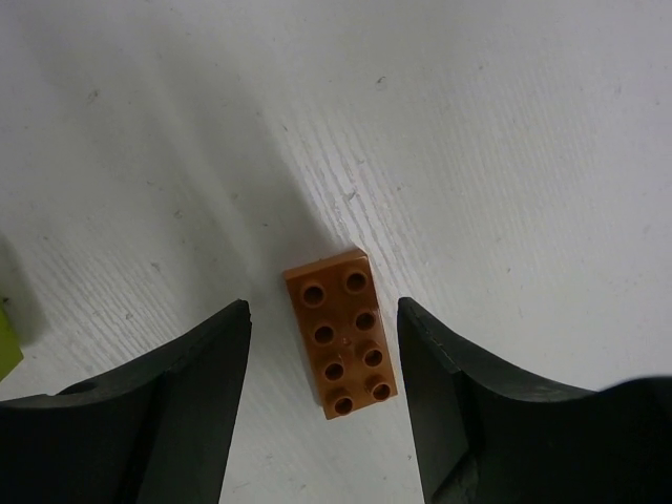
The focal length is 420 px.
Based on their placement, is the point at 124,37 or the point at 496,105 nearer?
the point at 124,37

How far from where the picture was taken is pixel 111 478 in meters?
0.062

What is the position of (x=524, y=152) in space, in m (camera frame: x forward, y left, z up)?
(0.168, -0.076, 0.042)

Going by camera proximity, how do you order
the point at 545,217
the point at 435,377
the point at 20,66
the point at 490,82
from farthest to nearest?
the point at 545,217, the point at 490,82, the point at 20,66, the point at 435,377

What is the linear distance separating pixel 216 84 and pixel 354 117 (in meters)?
0.048

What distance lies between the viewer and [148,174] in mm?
137

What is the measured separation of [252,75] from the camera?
5.38 inches

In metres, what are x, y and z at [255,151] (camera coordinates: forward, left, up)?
(0.143, 0.028, 0.036)

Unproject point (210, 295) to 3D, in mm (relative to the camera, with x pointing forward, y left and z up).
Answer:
(152, 47, -15)

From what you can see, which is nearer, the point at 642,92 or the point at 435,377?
the point at 435,377

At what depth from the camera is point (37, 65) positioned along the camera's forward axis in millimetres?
122

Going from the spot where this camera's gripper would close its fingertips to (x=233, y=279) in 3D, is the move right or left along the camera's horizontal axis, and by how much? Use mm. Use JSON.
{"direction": "left", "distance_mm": 33}

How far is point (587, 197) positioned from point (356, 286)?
112mm

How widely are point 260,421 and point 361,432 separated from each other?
45mm

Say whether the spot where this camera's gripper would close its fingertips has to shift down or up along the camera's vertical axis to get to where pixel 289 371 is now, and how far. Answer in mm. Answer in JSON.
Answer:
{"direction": "down", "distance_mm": 27}

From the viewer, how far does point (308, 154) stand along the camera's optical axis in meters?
0.147

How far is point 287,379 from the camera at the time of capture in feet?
0.550

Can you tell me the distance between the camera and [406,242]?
16.5 centimetres

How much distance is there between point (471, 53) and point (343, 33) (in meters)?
0.049

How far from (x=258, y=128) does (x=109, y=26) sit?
5.2 centimetres

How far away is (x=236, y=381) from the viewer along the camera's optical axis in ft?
0.417

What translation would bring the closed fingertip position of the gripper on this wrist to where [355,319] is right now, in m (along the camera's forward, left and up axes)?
(0.006, -0.012, -0.005)

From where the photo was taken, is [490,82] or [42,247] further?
[490,82]

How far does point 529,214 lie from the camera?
17.5 centimetres

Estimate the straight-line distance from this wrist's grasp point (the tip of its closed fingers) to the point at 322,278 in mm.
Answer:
11

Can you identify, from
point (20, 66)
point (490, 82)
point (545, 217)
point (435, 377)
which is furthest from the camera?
point (545, 217)

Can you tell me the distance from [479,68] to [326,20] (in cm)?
6.0
